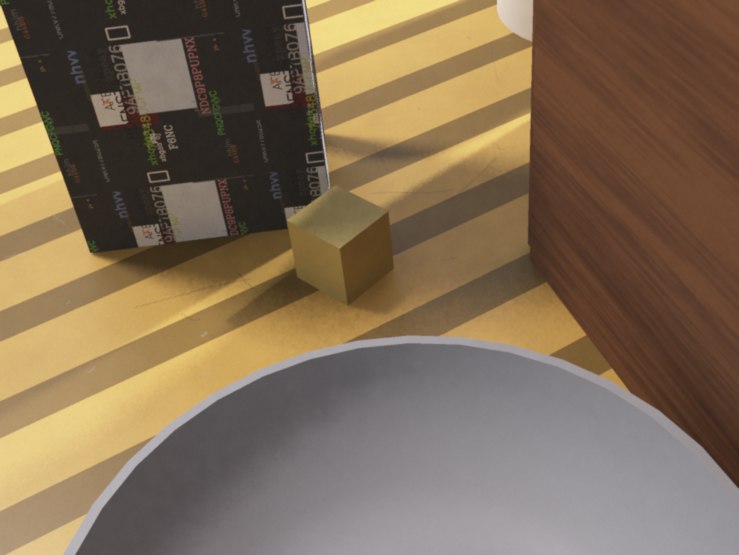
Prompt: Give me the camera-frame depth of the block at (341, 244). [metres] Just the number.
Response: 0.341

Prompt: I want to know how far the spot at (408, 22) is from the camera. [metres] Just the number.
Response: 0.507

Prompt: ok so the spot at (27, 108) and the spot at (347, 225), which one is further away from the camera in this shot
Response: spot at (27, 108)

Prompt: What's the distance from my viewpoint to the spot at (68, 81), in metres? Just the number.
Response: 0.342

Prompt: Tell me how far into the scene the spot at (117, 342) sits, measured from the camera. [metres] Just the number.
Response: 0.355

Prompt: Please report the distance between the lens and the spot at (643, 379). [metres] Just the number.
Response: 0.305

